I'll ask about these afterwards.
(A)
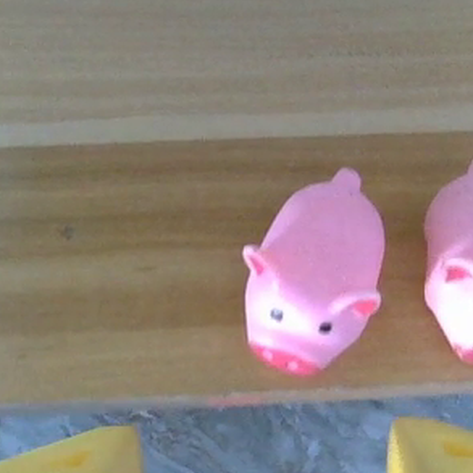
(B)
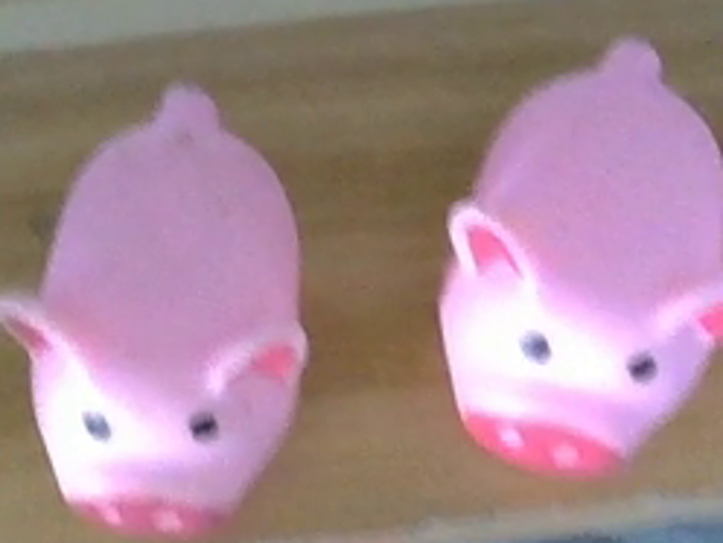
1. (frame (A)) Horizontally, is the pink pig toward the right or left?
right
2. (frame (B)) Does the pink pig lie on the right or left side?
left
